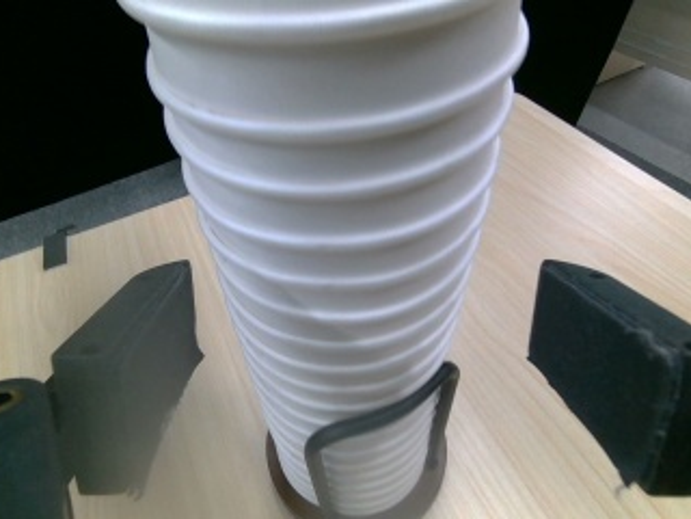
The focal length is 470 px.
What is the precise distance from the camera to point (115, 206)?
4.756 feet

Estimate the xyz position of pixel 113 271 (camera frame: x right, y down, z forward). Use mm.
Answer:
(-206, 10, 404)

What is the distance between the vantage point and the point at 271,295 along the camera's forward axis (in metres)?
0.125

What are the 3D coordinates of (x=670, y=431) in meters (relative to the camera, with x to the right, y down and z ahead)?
(0.047, 0.025, 0.070)

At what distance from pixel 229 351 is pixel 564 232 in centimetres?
29.1

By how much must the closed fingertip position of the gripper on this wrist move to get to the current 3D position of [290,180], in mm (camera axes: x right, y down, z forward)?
(-14, -22, -18)

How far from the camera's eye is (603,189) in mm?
438

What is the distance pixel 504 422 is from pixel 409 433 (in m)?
0.123

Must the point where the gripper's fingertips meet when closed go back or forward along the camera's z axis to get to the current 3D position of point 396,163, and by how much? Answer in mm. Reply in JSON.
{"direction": "back", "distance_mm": 18}

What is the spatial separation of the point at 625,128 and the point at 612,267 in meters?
1.542

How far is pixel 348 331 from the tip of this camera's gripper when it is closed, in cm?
2.3

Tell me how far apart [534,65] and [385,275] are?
3.592 ft

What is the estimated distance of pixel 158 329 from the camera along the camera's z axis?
0.076 metres

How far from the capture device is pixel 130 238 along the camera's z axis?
43.1 cm

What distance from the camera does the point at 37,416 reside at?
0.185 ft

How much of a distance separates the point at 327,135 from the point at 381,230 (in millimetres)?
28

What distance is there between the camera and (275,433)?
21.5 centimetres

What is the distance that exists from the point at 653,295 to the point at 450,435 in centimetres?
19.2

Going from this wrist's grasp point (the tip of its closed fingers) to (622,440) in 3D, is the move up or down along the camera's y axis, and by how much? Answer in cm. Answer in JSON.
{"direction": "down", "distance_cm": 2.2}

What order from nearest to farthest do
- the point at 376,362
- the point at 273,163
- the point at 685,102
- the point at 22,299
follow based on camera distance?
the point at 273,163 < the point at 376,362 < the point at 22,299 < the point at 685,102

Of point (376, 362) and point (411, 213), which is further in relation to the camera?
point (376, 362)

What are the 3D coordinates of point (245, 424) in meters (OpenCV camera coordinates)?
(-0.066, 0.108, 0.303)

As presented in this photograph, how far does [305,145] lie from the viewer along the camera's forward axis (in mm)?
88

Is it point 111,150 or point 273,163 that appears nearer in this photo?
point 273,163

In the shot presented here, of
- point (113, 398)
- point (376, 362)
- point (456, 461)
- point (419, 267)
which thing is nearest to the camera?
point (113, 398)

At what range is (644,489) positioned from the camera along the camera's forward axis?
7.4 centimetres

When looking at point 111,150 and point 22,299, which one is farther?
point 111,150
